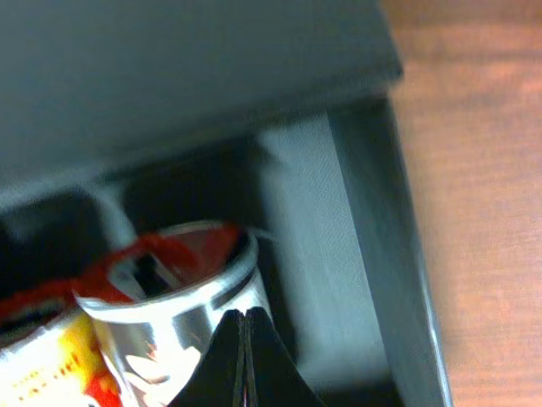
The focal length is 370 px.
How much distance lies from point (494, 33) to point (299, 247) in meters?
0.124

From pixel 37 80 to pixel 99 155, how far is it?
0.116ft

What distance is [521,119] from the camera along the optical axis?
172 mm

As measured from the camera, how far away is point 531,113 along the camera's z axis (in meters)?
0.171

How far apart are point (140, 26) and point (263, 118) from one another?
4.7cm

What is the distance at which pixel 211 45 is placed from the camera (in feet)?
0.302

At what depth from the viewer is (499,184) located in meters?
0.179

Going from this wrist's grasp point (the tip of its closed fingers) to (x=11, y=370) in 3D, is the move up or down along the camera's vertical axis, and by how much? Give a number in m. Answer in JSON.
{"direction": "down", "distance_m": 0.024}

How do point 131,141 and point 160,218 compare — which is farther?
point 160,218

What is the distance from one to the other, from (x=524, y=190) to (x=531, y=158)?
1.5cm

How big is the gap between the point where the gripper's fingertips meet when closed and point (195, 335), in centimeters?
3.4

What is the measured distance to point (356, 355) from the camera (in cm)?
19.8

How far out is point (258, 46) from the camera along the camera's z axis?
8.8cm

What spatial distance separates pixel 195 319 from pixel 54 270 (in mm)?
102

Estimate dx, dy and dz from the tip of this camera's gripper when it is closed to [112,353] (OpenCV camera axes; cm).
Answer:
(-5.0, 2.0, 3.5)

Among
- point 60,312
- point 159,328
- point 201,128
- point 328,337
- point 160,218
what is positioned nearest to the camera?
point 201,128

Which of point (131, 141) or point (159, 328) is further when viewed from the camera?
point (159, 328)

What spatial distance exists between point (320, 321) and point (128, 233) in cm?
10.7

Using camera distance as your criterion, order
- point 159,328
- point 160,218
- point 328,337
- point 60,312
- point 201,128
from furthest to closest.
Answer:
point 328,337 → point 160,218 → point 60,312 → point 159,328 → point 201,128

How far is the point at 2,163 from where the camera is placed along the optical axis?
99 millimetres

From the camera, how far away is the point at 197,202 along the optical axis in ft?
0.566

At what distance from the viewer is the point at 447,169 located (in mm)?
176

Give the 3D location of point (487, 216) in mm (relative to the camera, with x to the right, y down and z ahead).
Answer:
(102, 6, 183)

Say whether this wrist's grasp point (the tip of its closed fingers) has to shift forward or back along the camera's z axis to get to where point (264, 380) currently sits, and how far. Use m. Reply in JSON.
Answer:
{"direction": "back", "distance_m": 0.035}

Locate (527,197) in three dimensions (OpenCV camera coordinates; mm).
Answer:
(120, -3, 181)

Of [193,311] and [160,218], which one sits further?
[160,218]

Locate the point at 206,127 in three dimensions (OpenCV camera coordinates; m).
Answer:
(-0.016, -0.019, 0.089)
